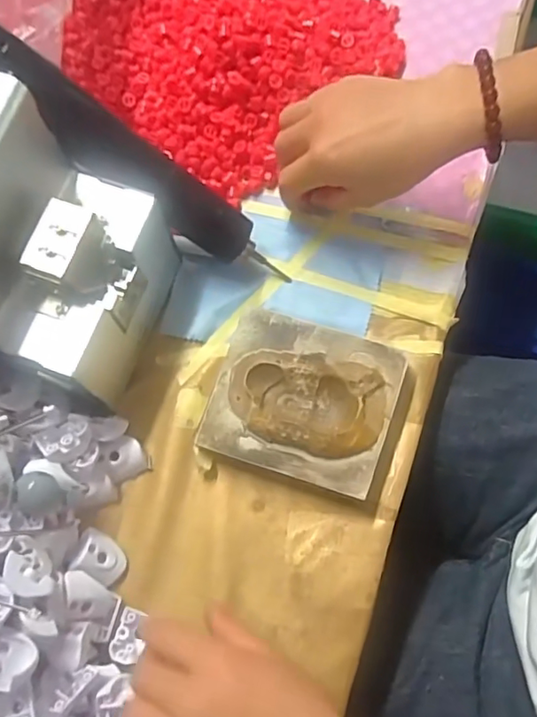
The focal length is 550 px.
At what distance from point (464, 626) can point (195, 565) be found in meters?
0.218

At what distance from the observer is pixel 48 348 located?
0.322 meters

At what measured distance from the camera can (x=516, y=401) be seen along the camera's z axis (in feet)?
1.365

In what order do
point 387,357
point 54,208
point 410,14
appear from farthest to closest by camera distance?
point 410,14 → point 387,357 → point 54,208

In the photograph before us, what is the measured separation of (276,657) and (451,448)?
0.214 m

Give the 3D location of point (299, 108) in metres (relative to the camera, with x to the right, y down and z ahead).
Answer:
(0.020, -0.153, 0.386)

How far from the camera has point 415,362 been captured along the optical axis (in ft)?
1.259

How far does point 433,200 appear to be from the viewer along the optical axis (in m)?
0.428

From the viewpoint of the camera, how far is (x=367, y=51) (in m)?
0.464

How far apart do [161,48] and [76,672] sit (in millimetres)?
441

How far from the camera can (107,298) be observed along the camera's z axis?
336 millimetres

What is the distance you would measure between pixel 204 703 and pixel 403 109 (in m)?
0.341

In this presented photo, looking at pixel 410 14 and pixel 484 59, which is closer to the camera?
pixel 484 59

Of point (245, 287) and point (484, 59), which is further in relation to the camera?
point (245, 287)

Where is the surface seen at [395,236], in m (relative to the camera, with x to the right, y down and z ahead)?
(0.092, -0.083, 0.420)

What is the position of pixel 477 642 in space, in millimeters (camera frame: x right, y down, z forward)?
(159, 217, 382)

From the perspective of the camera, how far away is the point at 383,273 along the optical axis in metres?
0.412

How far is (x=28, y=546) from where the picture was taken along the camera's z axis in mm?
297

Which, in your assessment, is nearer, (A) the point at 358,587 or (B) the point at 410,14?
(A) the point at 358,587

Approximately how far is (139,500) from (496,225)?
1.842 ft

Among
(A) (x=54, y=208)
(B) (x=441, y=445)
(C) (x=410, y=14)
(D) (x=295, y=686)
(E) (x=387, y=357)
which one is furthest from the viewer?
(C) (x=410, y=14)

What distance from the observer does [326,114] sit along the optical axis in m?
0.366

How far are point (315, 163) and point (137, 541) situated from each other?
0.265 m
